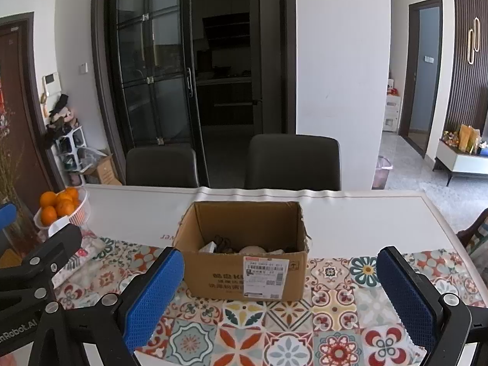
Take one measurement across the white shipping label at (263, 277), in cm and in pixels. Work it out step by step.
Actual size ≈ 7.5 cm
Edges: (243, 276), (285, 280)
Apparent size = √((285 − 243)² + (280 − 276)²) = 42 px
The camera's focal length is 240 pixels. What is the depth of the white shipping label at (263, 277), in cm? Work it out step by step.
Depth = focal length × actual size / apparent size = 240 × 7.5 / 42 = 42.9 cm
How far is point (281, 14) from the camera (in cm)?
130.1
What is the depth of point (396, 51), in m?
3.116
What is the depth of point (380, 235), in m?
0.616
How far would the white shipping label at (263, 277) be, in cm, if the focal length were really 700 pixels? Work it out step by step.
Depth = focal length × actual size / apparent size = 700 × 7.5 / 42 = 125.0 cm
